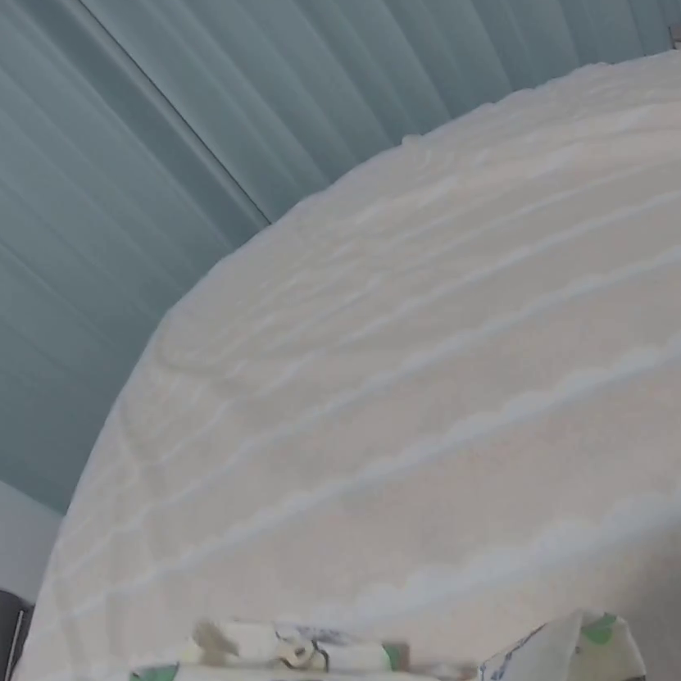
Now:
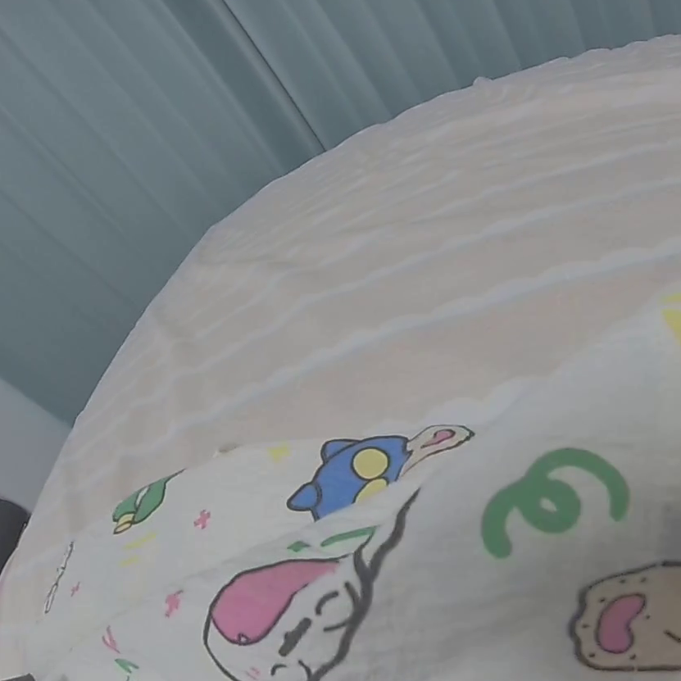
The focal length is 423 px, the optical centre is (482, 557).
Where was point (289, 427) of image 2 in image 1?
[249, 594]
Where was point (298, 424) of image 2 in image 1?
[254, 594]
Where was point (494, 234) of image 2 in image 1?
[409, 373]
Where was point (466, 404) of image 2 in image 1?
[389, 594]
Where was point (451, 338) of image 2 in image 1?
[373, 511]
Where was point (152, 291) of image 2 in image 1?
[120, 373]
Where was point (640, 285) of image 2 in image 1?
[534, 446]
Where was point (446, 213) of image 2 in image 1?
[368, 337]
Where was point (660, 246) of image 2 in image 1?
[556, 389]
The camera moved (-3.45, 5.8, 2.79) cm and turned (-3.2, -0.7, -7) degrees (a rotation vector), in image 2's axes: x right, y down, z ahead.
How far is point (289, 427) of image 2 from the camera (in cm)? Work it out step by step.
Same point in image 1: (249, 594)
Lens distortion: too large to triangulate
Depth by eye ≈ 19.8 cm
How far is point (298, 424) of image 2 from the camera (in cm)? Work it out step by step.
Same point in image 1: (254, 594)
Lens distortion: too large to triangulate
Depth by eye ≈ 19.6 cm
